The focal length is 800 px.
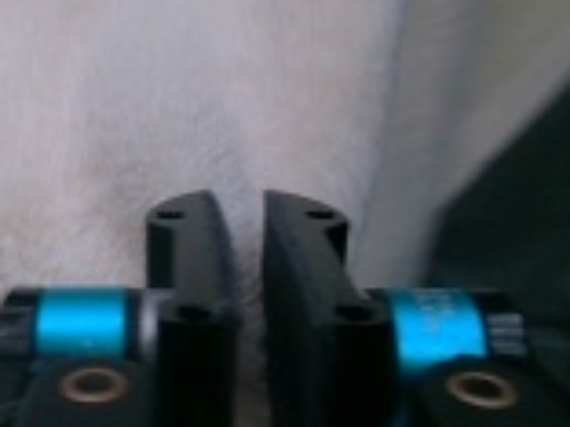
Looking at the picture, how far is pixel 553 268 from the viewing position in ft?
0.983

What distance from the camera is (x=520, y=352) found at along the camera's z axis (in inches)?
3.30

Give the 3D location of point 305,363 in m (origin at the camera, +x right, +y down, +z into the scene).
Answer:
(0.002, 0.016, 0.085)

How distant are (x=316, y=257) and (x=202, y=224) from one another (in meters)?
0.019

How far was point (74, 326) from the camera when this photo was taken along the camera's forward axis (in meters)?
0.082

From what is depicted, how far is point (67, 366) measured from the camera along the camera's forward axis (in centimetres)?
7.1

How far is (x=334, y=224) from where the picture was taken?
0.106 meters

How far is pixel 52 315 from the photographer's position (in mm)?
82

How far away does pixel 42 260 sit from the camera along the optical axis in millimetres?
134

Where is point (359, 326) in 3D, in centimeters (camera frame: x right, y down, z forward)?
(0.7, 1.1, 8.1)

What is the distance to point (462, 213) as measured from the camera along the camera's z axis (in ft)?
1.008

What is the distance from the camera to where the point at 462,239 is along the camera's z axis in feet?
0.999

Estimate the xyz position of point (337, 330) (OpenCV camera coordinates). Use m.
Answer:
(0.005, 0.012, 0.081)
